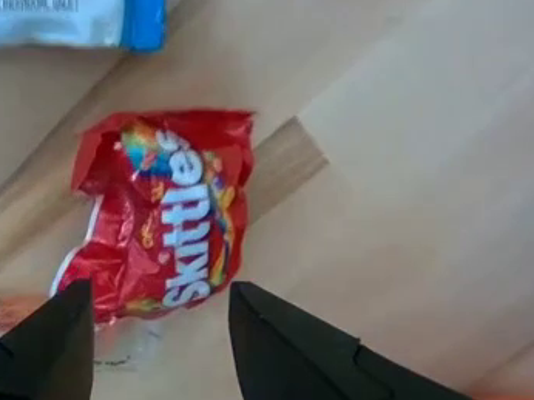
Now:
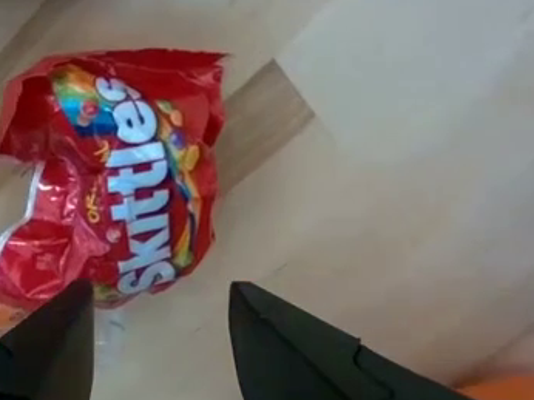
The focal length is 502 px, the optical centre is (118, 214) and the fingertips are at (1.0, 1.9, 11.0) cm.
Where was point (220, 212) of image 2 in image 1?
[248, 240]
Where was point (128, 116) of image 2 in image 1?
[181, 164]
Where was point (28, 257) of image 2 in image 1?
[88, 273]
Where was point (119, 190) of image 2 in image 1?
[171, 222]
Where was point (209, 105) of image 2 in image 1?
[241, 154]
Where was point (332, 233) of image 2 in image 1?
[343, 260]
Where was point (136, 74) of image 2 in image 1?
[185, 128]
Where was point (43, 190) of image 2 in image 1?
[102, 218]
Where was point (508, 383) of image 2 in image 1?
[507, 398]
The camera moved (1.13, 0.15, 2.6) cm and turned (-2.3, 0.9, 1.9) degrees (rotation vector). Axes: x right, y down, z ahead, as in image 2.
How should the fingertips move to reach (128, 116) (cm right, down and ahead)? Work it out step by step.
Match in image 1: (181, 164)
Lens distortion: small
Corrected for the turn = (181, 164) rotated by (2.3, -0.9, -1.9) degrees = (171, 142)
Parallax in x = 171 − 128 = 43 px
Pixels from centre = 171 − 118 = 53 px
Depth = (focal length × move right − pixels from centre × move ahead) ÷ parallax = (502 × 1.13 − 53 × 2.6) ÷ 43 = (567.26 − 137.8) ÷ 43 = 429.46 ÷ 43 = 10.0 cm
Right of the camera = (x − centre x) × depth ÷ focal length = (128 − 118) × 10.0 ÷ 502 = 0.2 cm
Down from the camera = (y − centre y) × depth ÷ focal length = (116 − 214) × 10.0 ÷ 502 = -2.0 cm
From the fingertips = (right, down, depth) − fingertips = (0.2, -2.0, 10.0) − (1.0, 1.9, 11.0) = (-0.8, -3.9, -1.0) cm
Between the fingers? no
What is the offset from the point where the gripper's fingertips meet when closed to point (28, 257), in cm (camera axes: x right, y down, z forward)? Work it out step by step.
Match in image 1: (88, 273)
Lens distortion: small
Corrected for the turn = (88, 273) rotated by (2.3, -0.9, -1.9) degrees = (82, 254)
Parallax in x = 82 − 28 = 54 px
Pixels from centre = 82 − 118 = -36 px
Depth = (focal length × move right − pixels from centre × move ahead) ÷ parallax = (502 × 1.13 − (-36) × 2.6) ÷ 54 = (567.26 − (-93.6)) ÷ 54 = 660.86 ÷ 54 = 12.2 cm
Right of the camera = (x − centre x) × depth ÷ focal length = (28 − 118) × 12.2 ÷ 502 = -2.2 cm
Down from the camera = (y − centre y) × depth ÷ focal length = (257 − 214) × 12.2 ÷ 502 = 1.0 cm
From the fingertips = (right, down, depth) − fingertips = (-2.2, 1.0, 12.2) − (1.0, 1.9, 11.0) = (-3.2, -0.9, 1.2) cm
Between the fingers? maybe
